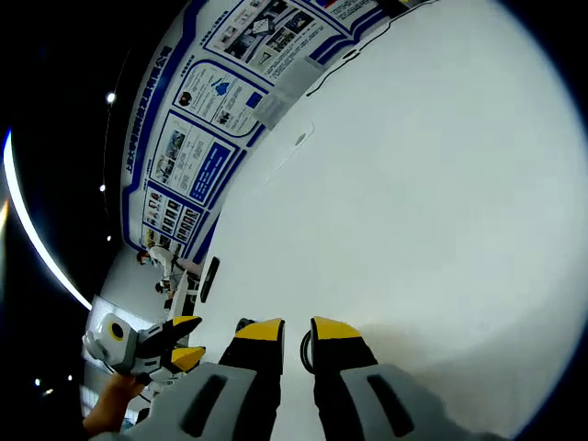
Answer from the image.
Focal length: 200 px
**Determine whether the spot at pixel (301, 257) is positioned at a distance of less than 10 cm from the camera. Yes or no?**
No

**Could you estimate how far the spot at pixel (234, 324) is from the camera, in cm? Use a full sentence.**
The spot at pixel (234, 324) is at a depth of 30.3 cm.

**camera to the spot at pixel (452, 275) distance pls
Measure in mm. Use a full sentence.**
The camera is separated from the spot at pixel (452, 275) by 89 mm.

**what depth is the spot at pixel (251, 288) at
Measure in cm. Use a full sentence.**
The camera is separated from the spot at pixel (251, 288) by 31.0 cm.

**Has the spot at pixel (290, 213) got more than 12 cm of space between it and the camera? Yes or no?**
Yes

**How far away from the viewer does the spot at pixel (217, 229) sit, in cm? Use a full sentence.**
The distance between the lens and the spot at pixel (217, 229) is 91.7 cm.

